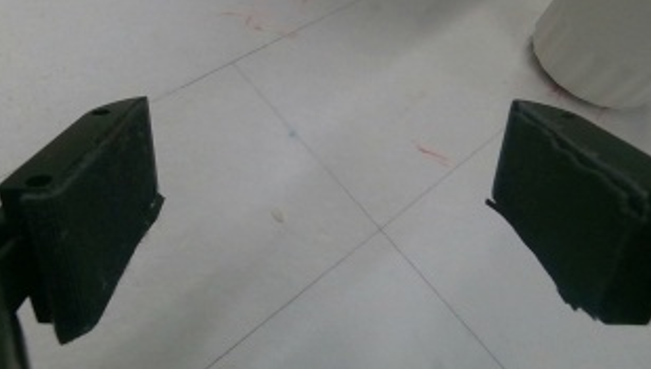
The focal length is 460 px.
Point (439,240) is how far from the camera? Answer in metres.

I'd say 0.170 m.

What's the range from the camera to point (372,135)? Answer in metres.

0.185 m.

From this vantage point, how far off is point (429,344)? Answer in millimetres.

Depth: 151 mm.

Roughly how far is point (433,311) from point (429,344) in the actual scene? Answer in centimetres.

Estimated: 1.1 cm.

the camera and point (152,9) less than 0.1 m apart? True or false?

false

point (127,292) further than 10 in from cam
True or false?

false

